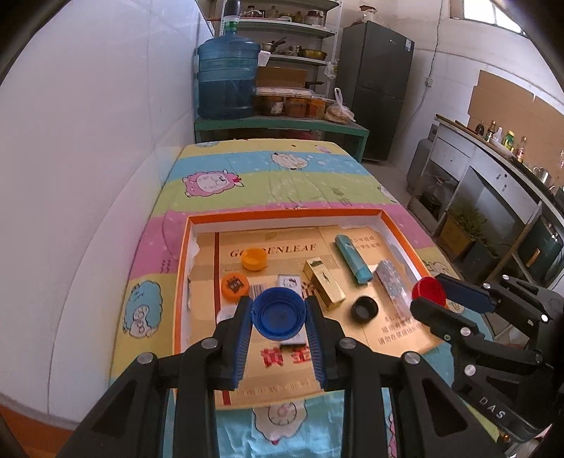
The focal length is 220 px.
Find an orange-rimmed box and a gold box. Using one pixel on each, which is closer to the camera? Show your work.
Orange-rimmed box: at (269, 384), depth ~ 16.6 cm
Gold box: at (330, 293), depth ~ 21.8 cm
Comparison: 16.6 < 21.8
Closer: orange-rimmed box
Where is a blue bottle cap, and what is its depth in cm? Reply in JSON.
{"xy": [279, 309], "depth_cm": 12.0}
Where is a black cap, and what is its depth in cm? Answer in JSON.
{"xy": [365, 307], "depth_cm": 22.2}
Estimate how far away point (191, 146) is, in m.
0.560
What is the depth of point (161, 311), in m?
0.203
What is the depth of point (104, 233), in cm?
18.9
